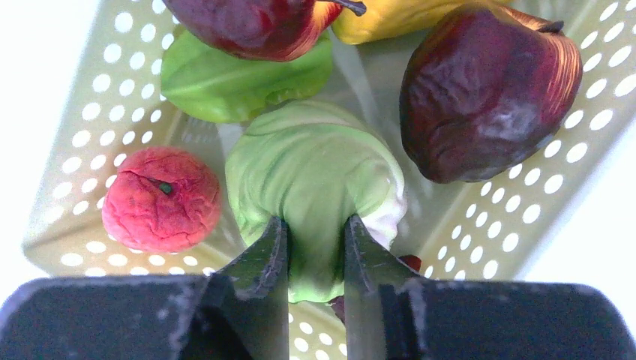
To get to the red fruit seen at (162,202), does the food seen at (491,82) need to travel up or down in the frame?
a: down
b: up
a
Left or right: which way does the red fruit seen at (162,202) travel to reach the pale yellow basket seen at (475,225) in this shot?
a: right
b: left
a
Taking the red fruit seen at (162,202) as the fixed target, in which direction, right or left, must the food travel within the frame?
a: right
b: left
b
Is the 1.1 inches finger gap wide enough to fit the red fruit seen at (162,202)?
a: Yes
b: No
b
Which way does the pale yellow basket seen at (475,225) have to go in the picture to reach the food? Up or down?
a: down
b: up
b
